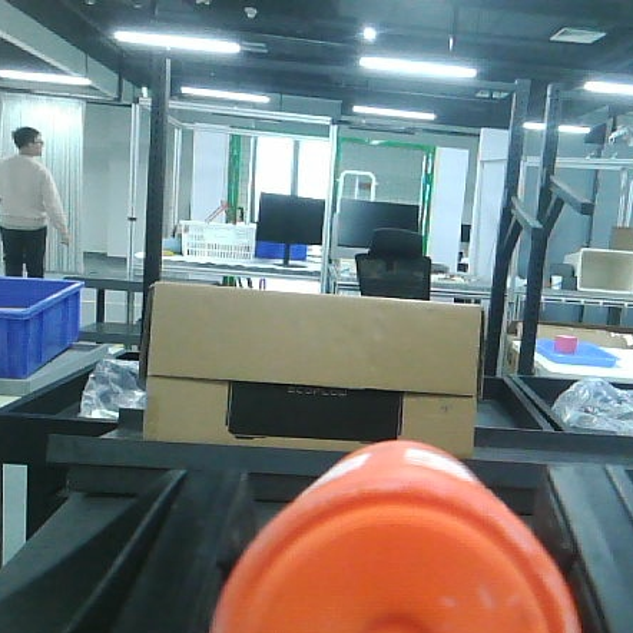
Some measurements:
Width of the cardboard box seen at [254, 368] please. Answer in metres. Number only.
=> 0.211
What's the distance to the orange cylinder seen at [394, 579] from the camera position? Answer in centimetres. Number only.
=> 8.0
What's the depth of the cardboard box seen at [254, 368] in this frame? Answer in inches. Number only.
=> 38.0
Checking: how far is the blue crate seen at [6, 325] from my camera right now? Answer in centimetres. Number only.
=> 146.6
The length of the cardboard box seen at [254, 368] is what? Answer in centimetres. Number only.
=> 44.7
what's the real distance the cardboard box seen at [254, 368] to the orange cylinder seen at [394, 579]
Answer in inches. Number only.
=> 35.6
